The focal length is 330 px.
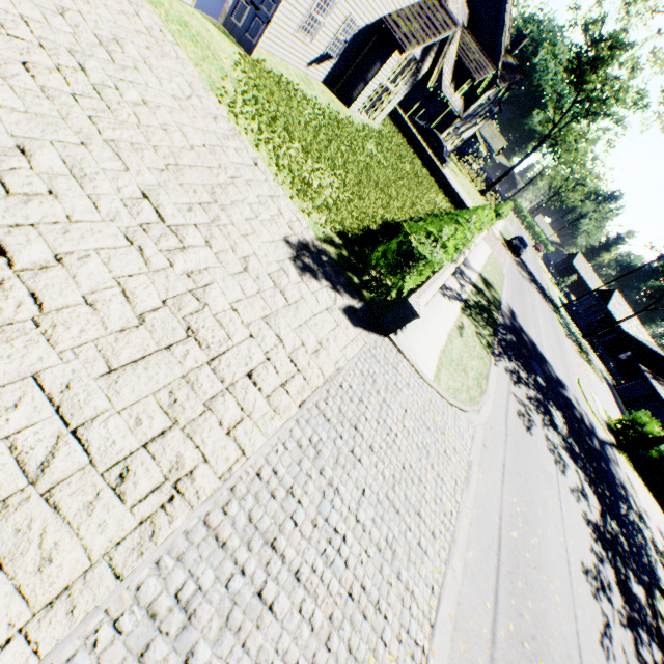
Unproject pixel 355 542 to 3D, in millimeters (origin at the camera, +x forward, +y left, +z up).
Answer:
(4102, -288, -2596)

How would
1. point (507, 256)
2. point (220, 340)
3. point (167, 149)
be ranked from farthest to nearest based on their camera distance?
point (507, 256) > point (167, 149) > point (220, 340)

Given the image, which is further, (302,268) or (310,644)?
(302,268)

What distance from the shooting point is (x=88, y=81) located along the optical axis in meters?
4.96

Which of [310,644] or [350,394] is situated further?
[350,394]

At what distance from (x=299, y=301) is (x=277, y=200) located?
8.62 feet

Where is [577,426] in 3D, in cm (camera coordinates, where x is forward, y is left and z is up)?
(1620, -1198, -463)

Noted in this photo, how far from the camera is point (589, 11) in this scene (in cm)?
3444

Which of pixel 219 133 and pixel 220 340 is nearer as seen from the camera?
pixel 220 340

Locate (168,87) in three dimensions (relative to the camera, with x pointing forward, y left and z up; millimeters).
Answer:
(6348, 3124, 4671)

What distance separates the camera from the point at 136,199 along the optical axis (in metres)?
4.48

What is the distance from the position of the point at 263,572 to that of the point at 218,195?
5.50m

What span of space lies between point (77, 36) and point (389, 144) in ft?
53.4

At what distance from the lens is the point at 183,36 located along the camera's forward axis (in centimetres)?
782

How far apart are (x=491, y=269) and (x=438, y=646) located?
20.8 meters

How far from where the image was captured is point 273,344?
4.90 metres

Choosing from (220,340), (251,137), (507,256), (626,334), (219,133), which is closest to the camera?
(220,340)

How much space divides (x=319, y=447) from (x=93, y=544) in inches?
101

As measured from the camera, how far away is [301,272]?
635cm

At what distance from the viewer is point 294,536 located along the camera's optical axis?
3629mm

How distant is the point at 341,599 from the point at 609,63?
5289cm

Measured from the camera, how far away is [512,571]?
6.21 m

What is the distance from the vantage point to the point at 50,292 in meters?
3.21
